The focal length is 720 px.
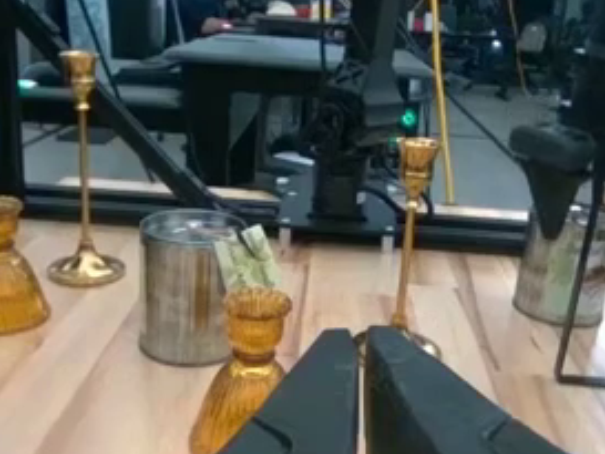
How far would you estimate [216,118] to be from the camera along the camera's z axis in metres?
1.243

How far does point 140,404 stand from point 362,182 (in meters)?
0.393

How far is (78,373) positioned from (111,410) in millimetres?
52

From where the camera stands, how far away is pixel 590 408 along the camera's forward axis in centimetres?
47.9

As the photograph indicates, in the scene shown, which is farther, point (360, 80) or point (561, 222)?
point (360, 80)

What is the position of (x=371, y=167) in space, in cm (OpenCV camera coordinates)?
(7.5, -6.5, 78.9)

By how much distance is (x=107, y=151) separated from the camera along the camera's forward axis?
3.117 ft

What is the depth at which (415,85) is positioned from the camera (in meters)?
1.271

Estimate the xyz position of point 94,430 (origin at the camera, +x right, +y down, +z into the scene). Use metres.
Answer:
(-0.122, 0.120, 0.419)

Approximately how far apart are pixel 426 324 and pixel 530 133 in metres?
0.171

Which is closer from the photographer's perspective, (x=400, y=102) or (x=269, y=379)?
(x=269, y=379)

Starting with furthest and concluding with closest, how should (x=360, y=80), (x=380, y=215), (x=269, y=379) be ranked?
1. (x=380, y=215)
2. (x=360, y=80)
3. (x=269, y=379)

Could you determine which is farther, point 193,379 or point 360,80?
point 360,80

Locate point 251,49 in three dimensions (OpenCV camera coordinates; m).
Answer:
(-0.091, -0.317, 1.289)

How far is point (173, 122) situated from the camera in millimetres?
1255

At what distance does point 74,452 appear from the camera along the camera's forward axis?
397 millimetres

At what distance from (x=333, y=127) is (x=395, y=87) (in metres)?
0.074

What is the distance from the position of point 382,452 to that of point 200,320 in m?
0.410

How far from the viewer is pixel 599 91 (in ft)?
1.660

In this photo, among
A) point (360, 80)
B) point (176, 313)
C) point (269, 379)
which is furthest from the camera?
point (360, 80)

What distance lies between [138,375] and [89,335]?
0.070 metres

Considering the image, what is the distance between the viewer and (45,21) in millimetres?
719

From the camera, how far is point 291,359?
0.517m
